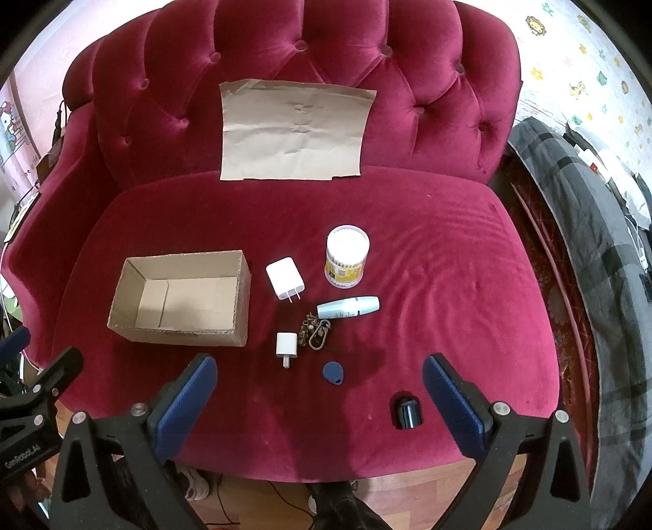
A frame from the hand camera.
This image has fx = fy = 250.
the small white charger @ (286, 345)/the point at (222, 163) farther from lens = the point at (222, 163)
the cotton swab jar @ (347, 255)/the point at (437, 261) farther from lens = the point at (437, 261)
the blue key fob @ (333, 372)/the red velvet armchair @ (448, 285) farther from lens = the red velvet armchair
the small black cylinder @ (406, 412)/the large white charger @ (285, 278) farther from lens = the large white charger
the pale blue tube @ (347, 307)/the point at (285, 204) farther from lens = the point at (285, 204)
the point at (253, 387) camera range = 30.3 centimeters
